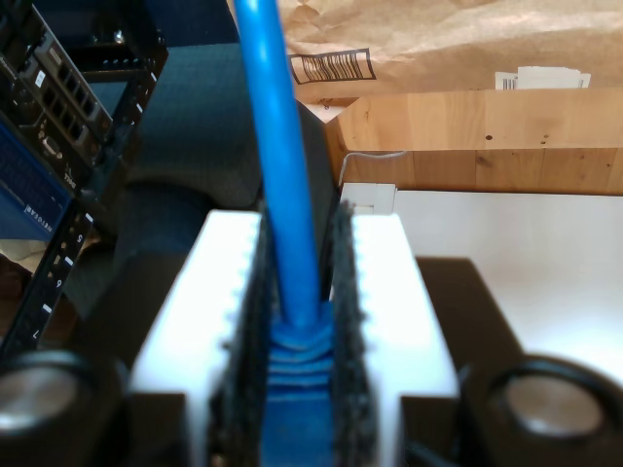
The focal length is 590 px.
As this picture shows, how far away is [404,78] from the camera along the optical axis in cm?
50.9

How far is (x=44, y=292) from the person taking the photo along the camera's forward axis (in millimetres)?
484

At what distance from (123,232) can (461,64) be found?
82.3cm

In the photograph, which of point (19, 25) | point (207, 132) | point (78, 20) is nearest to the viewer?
point (19, 25)

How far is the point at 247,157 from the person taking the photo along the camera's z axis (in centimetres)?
116.3

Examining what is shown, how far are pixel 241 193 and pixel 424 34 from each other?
74.6 cm

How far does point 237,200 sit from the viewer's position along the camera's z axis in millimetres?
1187

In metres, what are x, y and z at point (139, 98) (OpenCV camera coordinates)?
(-0.181, -0.135, 0.604)

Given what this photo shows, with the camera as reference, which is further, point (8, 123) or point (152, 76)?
point (152, 76)

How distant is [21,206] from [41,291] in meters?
0.073

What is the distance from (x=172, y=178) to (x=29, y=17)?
732 millimetres

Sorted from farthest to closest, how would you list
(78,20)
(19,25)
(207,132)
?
(207,132), (78,20), (19,25)

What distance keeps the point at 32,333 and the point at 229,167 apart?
27.21 inches

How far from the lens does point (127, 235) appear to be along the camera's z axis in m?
1.120

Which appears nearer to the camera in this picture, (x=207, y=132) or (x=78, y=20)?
(x=78, y=20)

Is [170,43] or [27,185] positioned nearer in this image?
[27,185]

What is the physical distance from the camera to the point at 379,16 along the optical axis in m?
0.468

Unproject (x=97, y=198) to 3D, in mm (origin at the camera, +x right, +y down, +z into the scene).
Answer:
(-189, -28, 510)

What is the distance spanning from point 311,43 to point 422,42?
94 millimetres

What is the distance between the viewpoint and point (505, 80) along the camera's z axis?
19.43 inches

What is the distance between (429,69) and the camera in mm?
494

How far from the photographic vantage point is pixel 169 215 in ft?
3.686

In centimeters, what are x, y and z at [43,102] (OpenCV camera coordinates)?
(-21.0, -9.9, 45.7)
